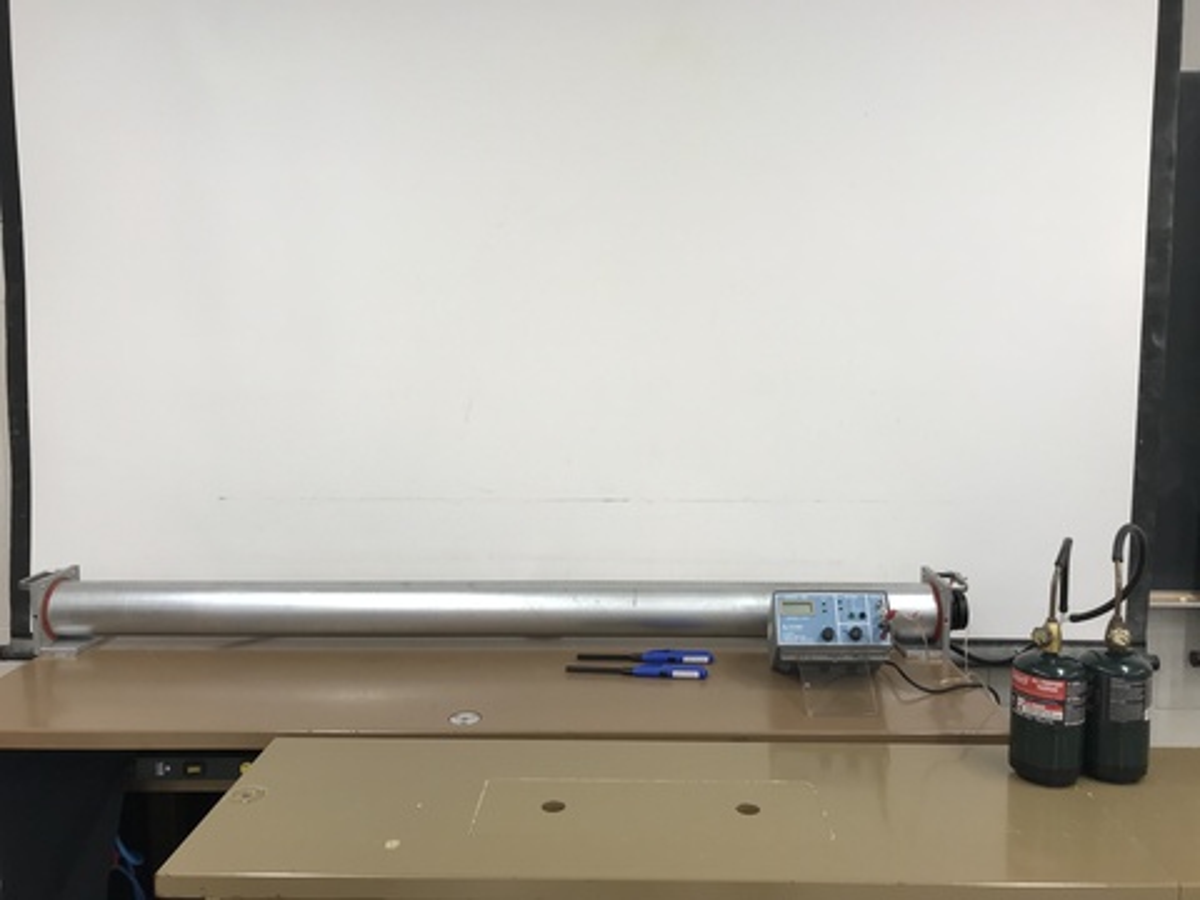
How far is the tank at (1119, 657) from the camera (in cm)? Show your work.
Edge pixels: (1122, 525), (1119, 784)
Physical span ≈ 38.0 cm
Span in pixels = √((1122 - 1119)² + (784 - 525)²) = 259 px
Focal length ≈ 970 px
Distance from the camera = focal length · physical span / span in pixels = 970 · 38.0 / 259 = 142.3 cm
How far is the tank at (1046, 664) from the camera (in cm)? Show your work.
Edge pixels: (1064, 539), (1062, 788)
Physical span ≈ 36.3 cm
Span in pixels = √((1064 - 1062)² + (788 - 539)²) = 249 px
Distance from the camera = focal length · physical span / span in pixels = 970 · 36.3 / 249 = 141.4 cm
